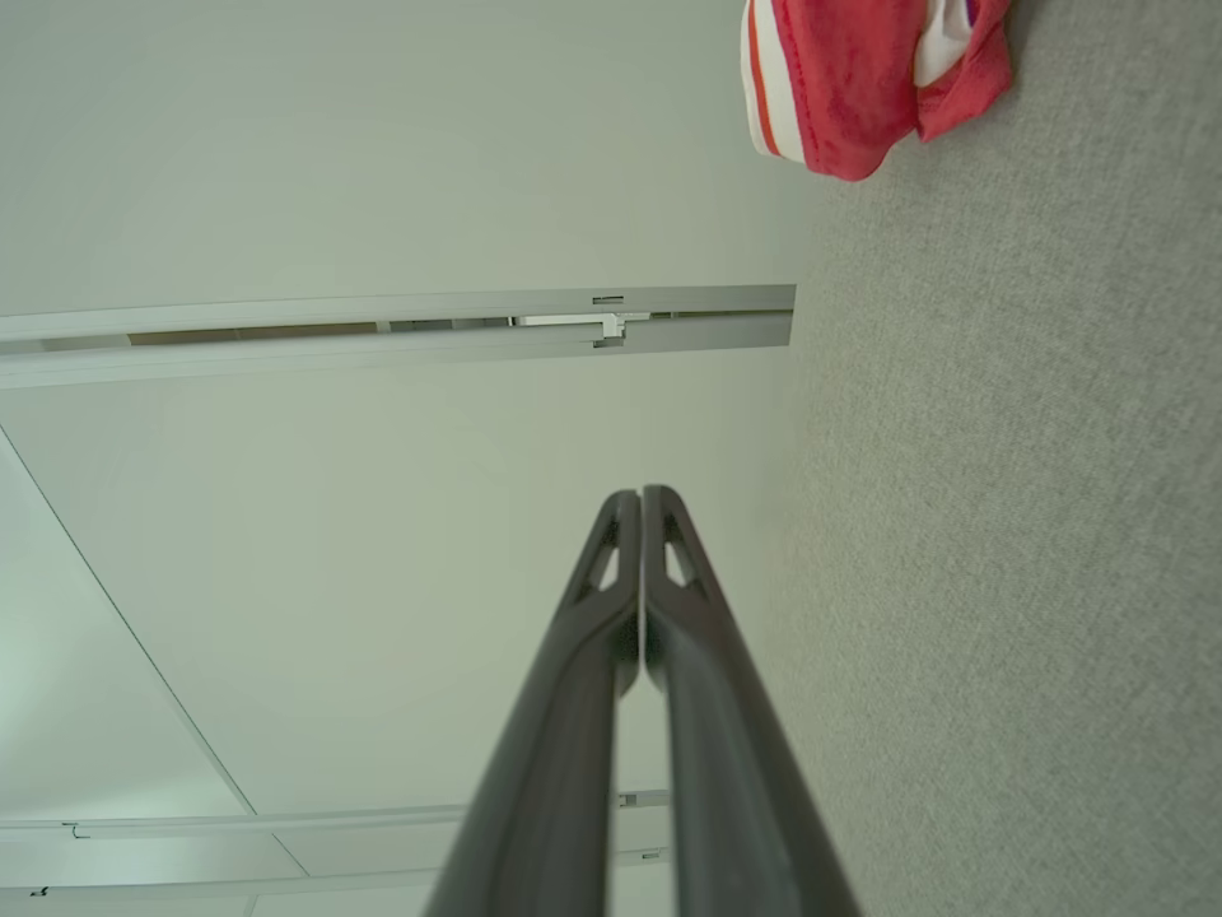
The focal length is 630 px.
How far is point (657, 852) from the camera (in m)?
1.22
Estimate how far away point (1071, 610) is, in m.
0.17
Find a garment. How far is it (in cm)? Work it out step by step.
Pixel: (868, 77)
Endpoints: (744, 91), (1006, 91)
Apparent span = 1006 - 744 = 262 px
Actual span ≈ 8.2 cm
Distance = focal length × actual span / apparent span = 630 × 8.2 / 262 = 19.7 cm
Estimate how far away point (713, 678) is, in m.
0.07
